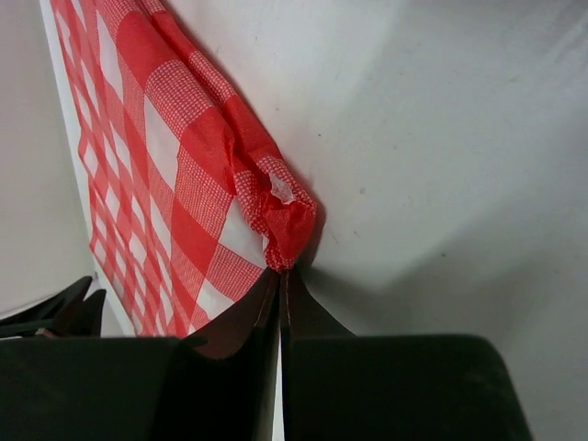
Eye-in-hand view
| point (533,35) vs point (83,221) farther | point (83,221) |
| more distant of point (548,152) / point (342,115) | point (342,115) |
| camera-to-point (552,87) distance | 63 mm |
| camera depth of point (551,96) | 63 mm |
